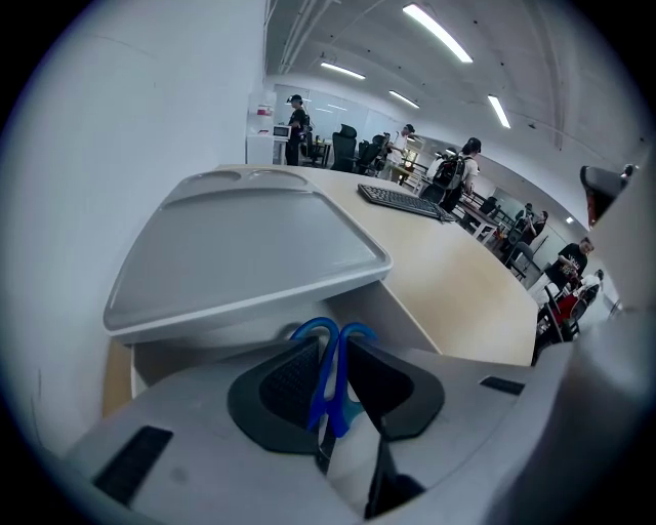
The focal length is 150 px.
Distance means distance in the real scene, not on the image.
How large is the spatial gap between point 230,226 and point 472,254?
0.590 m

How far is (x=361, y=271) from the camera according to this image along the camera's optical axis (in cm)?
10.2

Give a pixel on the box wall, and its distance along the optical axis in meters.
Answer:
[406,318], 0.100 meters

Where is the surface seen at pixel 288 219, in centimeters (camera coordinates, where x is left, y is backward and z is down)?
(3.8, -13.1, -3.7)

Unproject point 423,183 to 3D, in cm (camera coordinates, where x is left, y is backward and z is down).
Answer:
(-145.3, -207.2, -124.1)

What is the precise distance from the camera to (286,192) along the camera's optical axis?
0.174 m

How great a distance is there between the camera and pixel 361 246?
0.125 meters

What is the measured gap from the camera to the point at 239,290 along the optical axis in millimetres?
71

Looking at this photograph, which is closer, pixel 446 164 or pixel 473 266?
pixel 473 266

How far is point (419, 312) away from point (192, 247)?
253mm

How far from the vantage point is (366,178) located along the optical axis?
2.464 ft

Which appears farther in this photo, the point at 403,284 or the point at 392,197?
the point at 392,197

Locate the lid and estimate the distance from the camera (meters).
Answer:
(241, 245), 0.095 meters

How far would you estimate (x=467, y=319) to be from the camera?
19.5 cm

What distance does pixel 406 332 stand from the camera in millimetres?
101

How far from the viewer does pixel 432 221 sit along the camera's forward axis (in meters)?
0.490

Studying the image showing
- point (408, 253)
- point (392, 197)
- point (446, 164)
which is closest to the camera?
point (408, 253)

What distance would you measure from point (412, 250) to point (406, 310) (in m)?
0.245

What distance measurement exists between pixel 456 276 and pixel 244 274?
0.371 m
